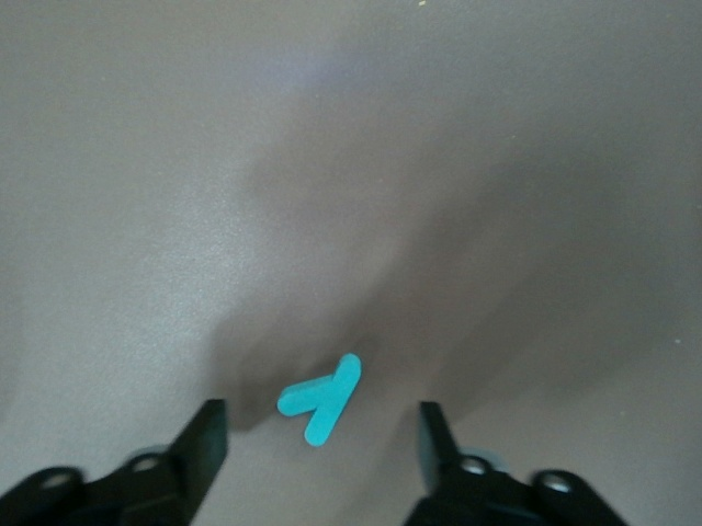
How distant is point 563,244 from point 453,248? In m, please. They're about 0.040m apart.
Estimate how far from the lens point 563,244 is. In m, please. I'd say 0.153m.
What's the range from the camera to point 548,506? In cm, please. It's 9.5cm away.
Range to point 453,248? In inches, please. It's about 6.0in away.
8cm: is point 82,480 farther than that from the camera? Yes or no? Yes
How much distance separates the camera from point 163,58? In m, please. Roughly 0.144m.
